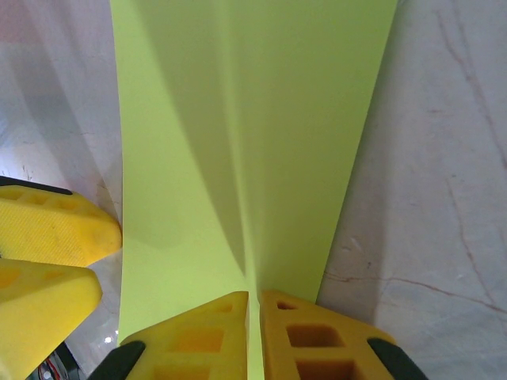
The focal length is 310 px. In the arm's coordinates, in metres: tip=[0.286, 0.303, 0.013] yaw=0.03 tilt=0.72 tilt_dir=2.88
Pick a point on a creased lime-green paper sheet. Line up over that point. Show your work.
Creased lime-green paper sheet: at (245, 95)
Where the gripper would land: (260, 304)
Error right in the image ≈ -0.002 m
Error up in the image ≈ 0.061 m
Image right, in the arm's axes = (cos(yaw), sin(yaw)) = (cos(0.03), sin(0.03)) = (1.000, 0.030)
Image up, in the arm's axes = (-sin(yaw), cos(yaw)) = (-0.030, 1.000)
Move = error right × image right + error up × image up = -0.002 × (1.000, 0.030) + 0.061 × (-0.030, 1.000) = (-0.004, 0.061) m
Target = tip + move = (0.286, 0.303) + (-0.004, 0.061) = (0.282, 0.364) m
Distance to move = √((-0.004)² + 0.061²) = 0.061 m
Lined up to begin with (within 0.02 m)? 0.061 ≥ 0.02, so no
